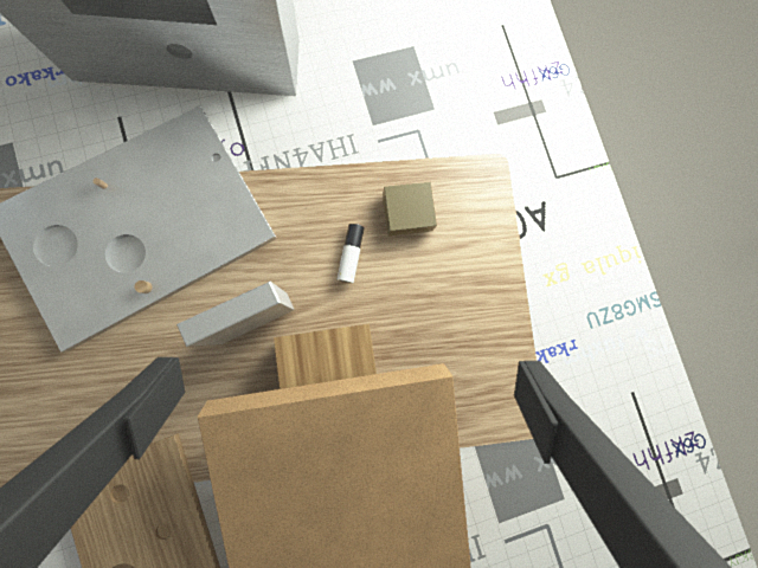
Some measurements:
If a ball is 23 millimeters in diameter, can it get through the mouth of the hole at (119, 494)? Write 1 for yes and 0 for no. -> 0
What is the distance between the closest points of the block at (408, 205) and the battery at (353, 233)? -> About 20 millimeters.
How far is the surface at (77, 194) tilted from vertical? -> About 90°.
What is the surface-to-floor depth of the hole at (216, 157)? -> About 4 millimeters.
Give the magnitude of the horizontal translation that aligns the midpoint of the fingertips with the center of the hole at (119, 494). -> About 208 millimeters.
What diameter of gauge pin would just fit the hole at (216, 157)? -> About 8 millimeters.
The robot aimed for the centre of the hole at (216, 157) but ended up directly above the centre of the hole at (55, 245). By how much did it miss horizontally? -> About 148 millimeters.
